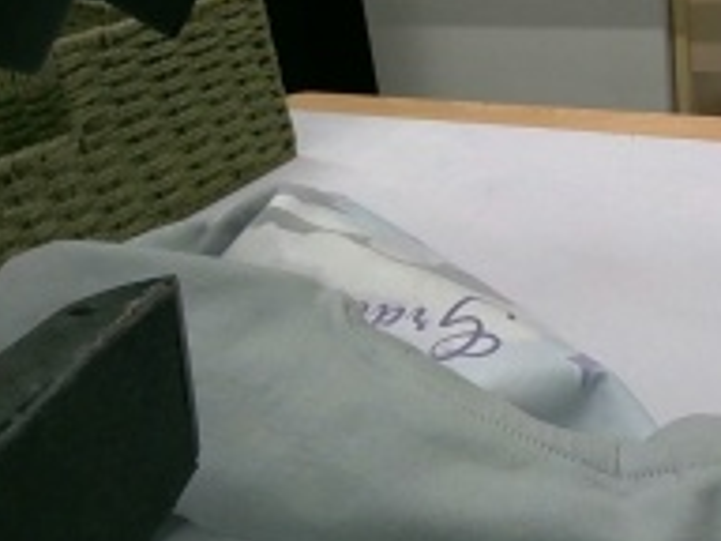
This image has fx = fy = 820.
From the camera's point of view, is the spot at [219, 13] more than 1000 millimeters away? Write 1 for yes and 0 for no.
0

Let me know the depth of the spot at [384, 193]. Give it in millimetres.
I'd say 491 millimeters.

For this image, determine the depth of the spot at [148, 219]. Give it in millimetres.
503 millimeters.

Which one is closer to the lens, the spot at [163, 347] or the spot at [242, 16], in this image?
The spot at [163, 347] is closer.

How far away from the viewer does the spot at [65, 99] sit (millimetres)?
I'd say 457 millimeters.

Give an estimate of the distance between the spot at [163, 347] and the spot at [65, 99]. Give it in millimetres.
Around 402 millimeters.

